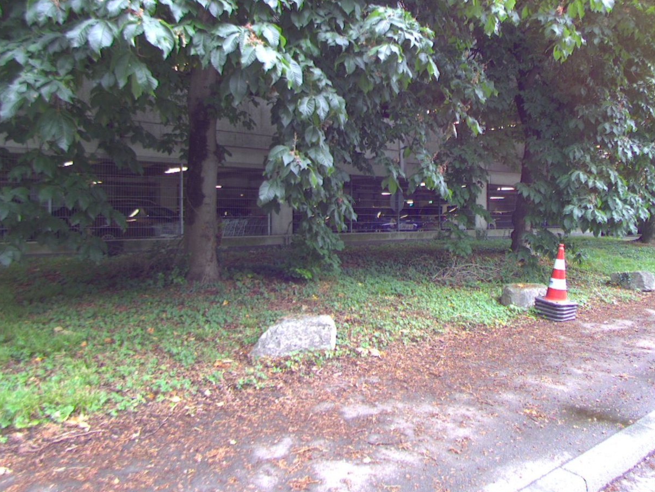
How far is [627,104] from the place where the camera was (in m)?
7.99

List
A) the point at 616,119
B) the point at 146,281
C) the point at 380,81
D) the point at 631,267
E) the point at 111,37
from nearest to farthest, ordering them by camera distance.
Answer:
the point at 111,37 → the point at 380,81 → the point at 146,281 → the point at 616,119 → the point at 631,267

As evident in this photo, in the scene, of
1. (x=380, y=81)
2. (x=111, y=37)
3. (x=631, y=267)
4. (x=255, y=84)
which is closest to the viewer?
(x=111, y=37)

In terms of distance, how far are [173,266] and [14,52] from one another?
444 centimetres

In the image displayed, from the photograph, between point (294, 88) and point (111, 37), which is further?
point (294, 88)

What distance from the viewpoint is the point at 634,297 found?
839 centimetres

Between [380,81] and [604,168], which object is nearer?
[380,81]

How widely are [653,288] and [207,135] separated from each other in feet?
26.2

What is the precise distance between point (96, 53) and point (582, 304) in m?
7.01

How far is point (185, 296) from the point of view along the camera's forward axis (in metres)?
6.40

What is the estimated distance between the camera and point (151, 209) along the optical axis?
443 inches

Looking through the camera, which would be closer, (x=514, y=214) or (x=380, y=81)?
(x=380, y=81)

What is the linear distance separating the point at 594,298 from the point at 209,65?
7135 millimetres

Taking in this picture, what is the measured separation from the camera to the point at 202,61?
326 cm

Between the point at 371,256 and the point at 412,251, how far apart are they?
1.73 m

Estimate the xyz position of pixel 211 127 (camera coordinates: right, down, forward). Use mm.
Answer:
(-1520, -1498, 7049)

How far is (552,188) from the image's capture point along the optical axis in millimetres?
8812

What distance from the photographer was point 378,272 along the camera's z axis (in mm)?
9385

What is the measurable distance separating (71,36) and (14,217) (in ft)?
10.3

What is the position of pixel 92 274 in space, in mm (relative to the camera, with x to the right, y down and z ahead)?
(-3053, 351, 7189)

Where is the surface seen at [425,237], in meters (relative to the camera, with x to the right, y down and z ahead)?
(2.94, -0.24, 16.03)

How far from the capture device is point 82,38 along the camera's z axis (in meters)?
2.78

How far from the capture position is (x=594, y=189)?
8.30 m
